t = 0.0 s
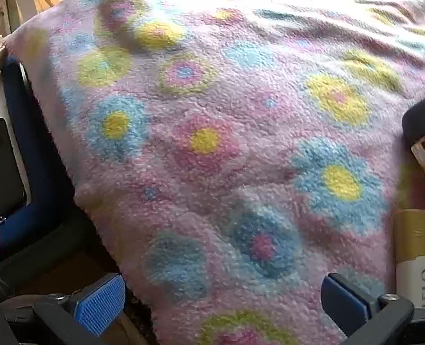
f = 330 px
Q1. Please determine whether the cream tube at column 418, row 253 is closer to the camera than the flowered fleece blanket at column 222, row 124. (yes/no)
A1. Yes.

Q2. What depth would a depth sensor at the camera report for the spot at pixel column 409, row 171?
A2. 21.6 centimetres.

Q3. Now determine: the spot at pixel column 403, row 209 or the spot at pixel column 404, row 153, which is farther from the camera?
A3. The spot at pixel column 404, row 153.

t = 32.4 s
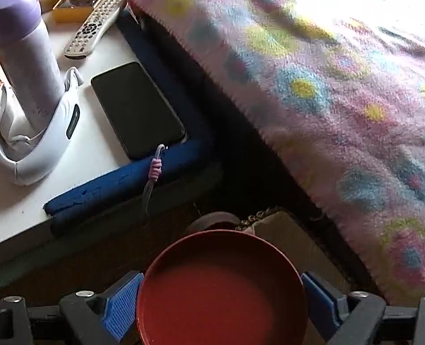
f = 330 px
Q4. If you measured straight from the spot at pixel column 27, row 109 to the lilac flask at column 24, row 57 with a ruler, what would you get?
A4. 8.3 centimetres.

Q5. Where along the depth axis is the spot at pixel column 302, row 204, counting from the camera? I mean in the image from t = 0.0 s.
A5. 20.5 centimetres.

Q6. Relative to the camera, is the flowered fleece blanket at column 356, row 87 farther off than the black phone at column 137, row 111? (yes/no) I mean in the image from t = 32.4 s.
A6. No.

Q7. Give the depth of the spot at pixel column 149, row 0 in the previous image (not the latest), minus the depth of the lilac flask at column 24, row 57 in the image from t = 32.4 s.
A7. 6.3 centimetres.

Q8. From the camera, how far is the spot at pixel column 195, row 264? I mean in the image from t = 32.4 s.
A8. 13.4 centimetres.

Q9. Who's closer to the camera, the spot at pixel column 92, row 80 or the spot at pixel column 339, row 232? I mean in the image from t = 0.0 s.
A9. The spot at pixel column 339, row 232.

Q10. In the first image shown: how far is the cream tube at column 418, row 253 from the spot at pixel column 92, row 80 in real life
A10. 31.3 centimetres.

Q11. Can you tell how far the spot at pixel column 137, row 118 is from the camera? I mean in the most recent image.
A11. 40.7 centimetres.

